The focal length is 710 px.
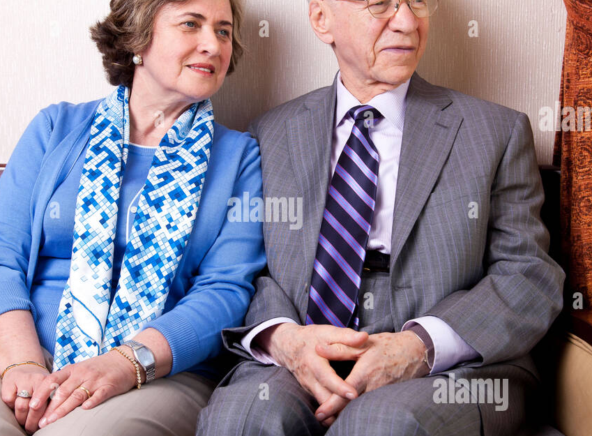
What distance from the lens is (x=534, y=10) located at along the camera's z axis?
1924 mm

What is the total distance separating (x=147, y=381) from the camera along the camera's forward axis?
1.39 meters

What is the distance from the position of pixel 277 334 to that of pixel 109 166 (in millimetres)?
525

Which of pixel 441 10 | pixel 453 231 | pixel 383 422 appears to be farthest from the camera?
pixel 441 10

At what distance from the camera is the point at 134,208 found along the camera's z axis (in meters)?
1.58

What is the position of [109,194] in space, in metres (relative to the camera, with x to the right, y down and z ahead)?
(-0.41, -0.05, 1.54)

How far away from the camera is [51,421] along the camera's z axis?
125 cm

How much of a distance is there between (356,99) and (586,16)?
52cm

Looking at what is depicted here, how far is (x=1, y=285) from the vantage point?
1.47m

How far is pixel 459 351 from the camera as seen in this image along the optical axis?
1.40m

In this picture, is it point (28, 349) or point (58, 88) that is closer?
point (28, 349)

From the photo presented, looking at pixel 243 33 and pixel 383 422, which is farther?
pixel 243 33

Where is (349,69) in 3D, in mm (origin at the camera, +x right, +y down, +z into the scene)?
(125, -347, 1690)

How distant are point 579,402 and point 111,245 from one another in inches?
39.2

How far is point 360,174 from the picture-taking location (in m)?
1.60

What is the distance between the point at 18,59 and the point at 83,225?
694 millimetres

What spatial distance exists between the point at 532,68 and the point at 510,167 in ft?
1.68

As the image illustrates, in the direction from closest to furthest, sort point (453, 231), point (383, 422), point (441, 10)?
point (383, 422) → point (453, 231) → point (441, 10)

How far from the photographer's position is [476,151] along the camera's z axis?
1.55m

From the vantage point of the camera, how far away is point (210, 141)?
5.39ft

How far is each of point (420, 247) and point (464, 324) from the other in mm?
201

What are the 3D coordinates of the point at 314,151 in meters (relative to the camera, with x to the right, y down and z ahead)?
(0.04, -0.15, 1.63)

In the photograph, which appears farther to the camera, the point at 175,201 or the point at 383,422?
the point at 175,201
